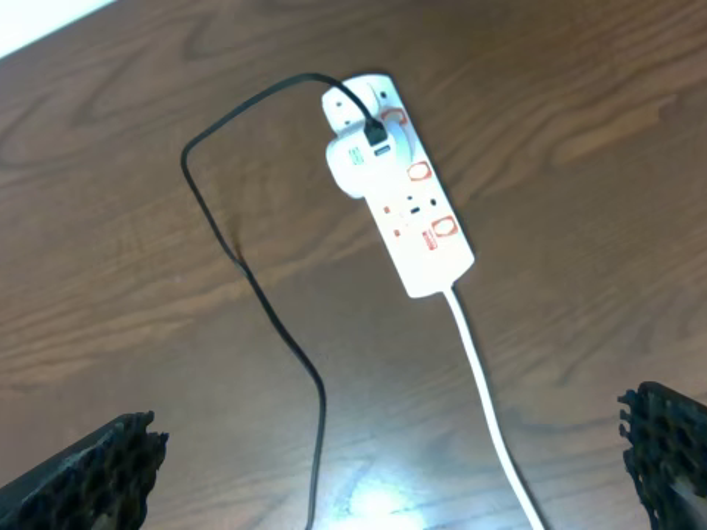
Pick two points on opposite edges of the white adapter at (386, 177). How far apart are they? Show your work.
Actual size ≈ 18.7 cm
Endpoints: (350, 100), (440, 292)
Size in pixels = √((440 - 350)² + (292 - 100)²) = 212 px
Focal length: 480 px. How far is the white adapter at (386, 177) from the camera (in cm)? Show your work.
Depth = focal length × actual size / size in pixels = 480 × 18.7 / 212 = 42.3 cm
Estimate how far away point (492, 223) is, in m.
0.431
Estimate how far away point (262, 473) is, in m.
0.439
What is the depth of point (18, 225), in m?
0.493
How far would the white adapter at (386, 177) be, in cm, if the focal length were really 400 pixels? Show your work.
Depth = focal length × actual size / size in pixels = 400 × 18.7 / 212 = 35.3 cm
